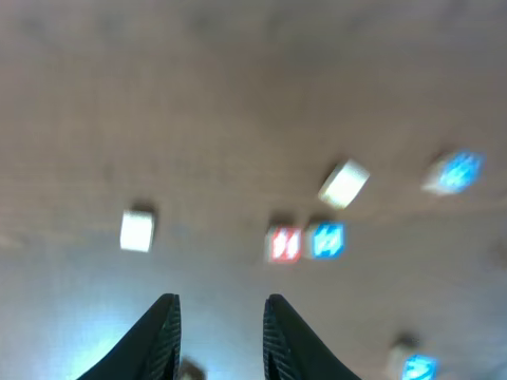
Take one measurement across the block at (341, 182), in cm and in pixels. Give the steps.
Physical size ≈ 3.4 cm
Edge pixels: (331, 175), (356, 194)
Size in the image = √((356 - 331)² + (194 - 175)²) = 31 px
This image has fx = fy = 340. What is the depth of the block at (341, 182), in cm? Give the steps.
Depth = focal length · physical size / size in the image = 340 · 3.4 / 31 = 37.3 cm
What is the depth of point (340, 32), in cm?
42.8
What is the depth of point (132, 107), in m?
0.398
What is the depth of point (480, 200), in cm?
42.3
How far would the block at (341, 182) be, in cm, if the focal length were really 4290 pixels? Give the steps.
Depth = focal length · physical size / size in the image = 4290 · 3.4 / 31 = 470.5 cm
